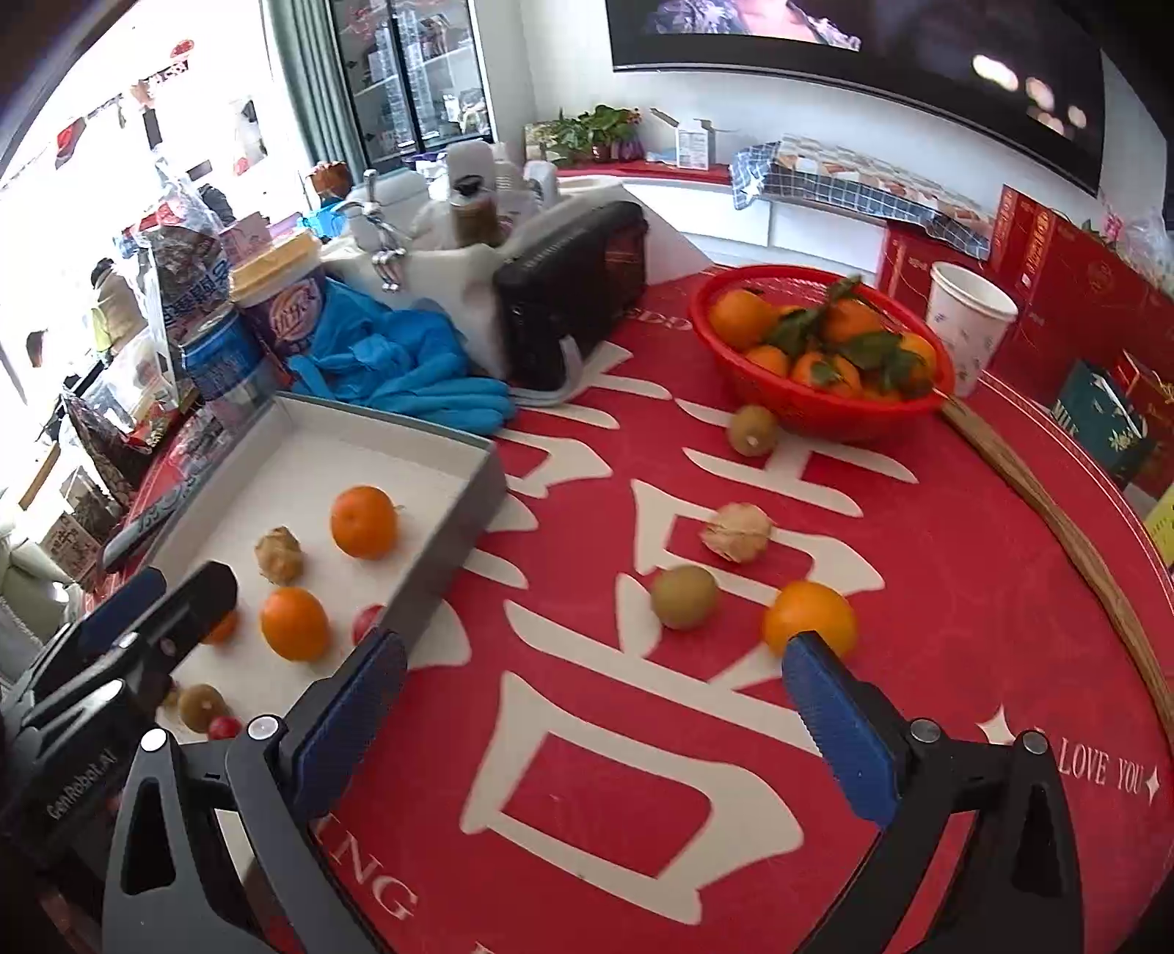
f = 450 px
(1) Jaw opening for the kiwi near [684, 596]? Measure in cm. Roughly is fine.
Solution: 3 cm.
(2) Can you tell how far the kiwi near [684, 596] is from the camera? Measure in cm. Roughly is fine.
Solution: 17 cm.
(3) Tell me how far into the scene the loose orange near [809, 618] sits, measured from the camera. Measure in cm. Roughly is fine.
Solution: 15 cm.
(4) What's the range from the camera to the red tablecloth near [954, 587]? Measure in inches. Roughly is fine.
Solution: 7 in.
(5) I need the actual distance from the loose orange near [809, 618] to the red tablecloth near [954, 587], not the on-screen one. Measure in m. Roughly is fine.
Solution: 0.10 m.
